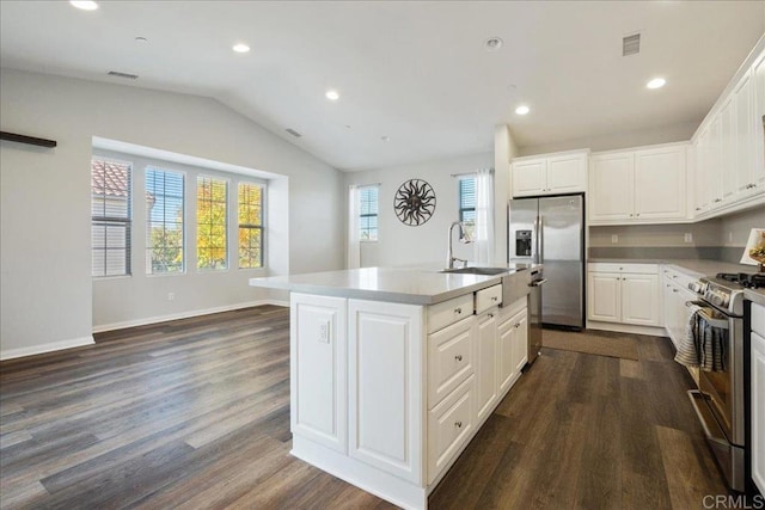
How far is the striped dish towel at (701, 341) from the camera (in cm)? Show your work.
Opposite edges: (709, 307), (694, 367)
Actual size ≈ 31.7 cm
Size in pixels = √((709 - 694)² + (367 - 307)²) = 62 px
Focal length ≈ 360 px
Distance from the camera = focal length × actual size / size in pixels = 360 × 31.7 / 62 = 184.1 cm
